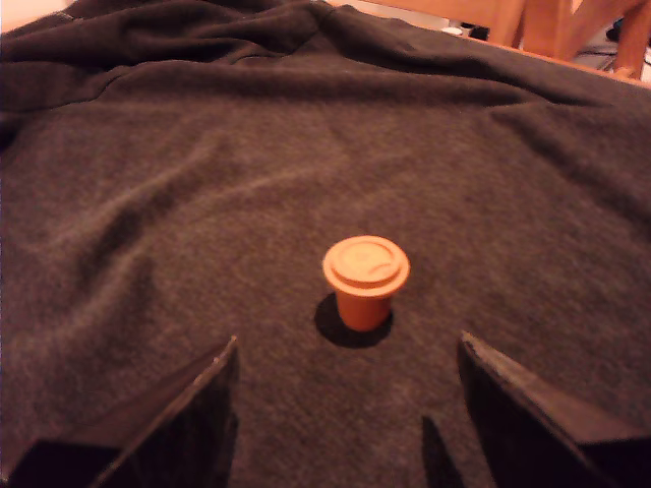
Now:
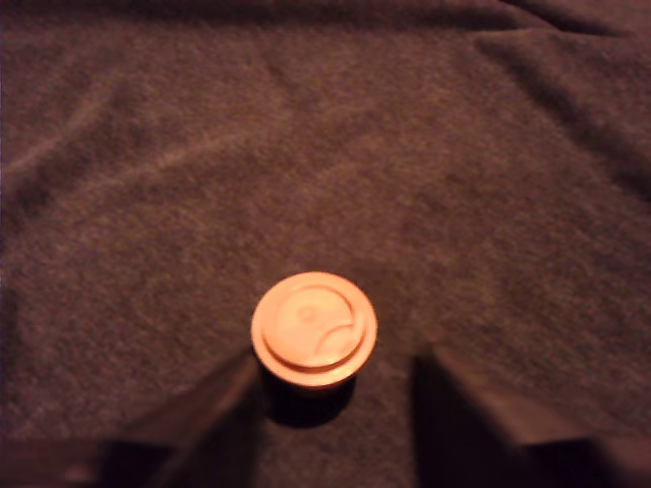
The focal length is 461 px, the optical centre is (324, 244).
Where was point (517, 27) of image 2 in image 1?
[522, 102]
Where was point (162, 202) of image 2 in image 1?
[252, 210]
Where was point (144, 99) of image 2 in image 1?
[240, 146]
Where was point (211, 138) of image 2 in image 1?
[288, 171]
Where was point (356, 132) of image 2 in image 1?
[396, 170]
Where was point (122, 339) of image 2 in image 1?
[225, 289]
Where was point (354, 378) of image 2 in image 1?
[392, 321]
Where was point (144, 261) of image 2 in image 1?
[240, 245]
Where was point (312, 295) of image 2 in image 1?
[364, 246]
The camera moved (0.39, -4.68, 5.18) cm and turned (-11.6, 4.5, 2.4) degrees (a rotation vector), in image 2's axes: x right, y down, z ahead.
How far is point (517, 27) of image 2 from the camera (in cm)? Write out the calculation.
Same point in image 1: (522, 102)
Lens distortion: small
Corrected for the turn = (522, 102) rotated by (11.6, -4.5, -2.4) degrees = (487, -10)
Disparity in y = -10 - 27 = -37 px
Pixels from centre = -10 - 244 = -254 px
Depth = (focal length * move down - pixels from centre * move ahead) / disparity = (461 * (-4.68) - (-254) * 5.18) / (-37) = (-2157.48 - (-1315.72)) / (-37) = -841.76 / (-37) = 22.8 cm
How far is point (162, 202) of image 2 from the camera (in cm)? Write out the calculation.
Same point in image 1: (252, 210)
Lens distortion: small
Corrected for the turn = (252, 210) rotated by (11.6, -4.5, -2.4) degrees = (207, 116)
Disparity in y = 116 - 202 = -86 px
Pixels from centre = 116 - 244 = -128 px
Depth = (focal length * move down - pixels from centre * move ahead) / disparity = (461 * (-4.68) - (-128) * 5.18) / (-86) = (-2157.48 - (-663.04)) / (-86) = -1494.44 / (-86) = 17.4 cm
